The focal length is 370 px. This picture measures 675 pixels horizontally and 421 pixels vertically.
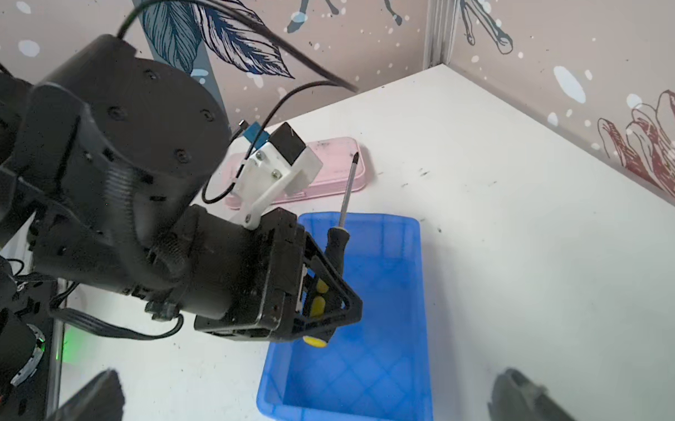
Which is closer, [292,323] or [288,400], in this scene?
[292,323]

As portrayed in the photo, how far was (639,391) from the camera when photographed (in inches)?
14.08

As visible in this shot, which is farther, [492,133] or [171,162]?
[492,133]

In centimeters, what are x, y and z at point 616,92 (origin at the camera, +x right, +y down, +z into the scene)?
(38.2, -15.5, 54.0)

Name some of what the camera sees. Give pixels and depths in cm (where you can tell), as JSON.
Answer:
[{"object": "screwdriver", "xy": [337, 245], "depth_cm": 30.1}, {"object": "bin", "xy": [354, 416]}]

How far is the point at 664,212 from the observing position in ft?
1.583

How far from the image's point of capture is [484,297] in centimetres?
42.1

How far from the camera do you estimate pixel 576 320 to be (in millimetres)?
402

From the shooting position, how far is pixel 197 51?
586 mm

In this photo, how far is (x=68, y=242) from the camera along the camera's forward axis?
6.62 inches

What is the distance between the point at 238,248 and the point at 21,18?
19.99 inches

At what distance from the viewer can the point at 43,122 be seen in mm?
129

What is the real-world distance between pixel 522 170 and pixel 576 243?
12.1 centimetres

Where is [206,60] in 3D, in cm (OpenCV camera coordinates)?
(-22.5, -23.8, 60.2)

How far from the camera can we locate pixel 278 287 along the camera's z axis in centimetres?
21.3

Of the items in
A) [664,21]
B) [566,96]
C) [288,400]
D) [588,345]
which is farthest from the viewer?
[566,96]

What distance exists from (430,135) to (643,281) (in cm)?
30.7

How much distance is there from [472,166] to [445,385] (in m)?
0.298
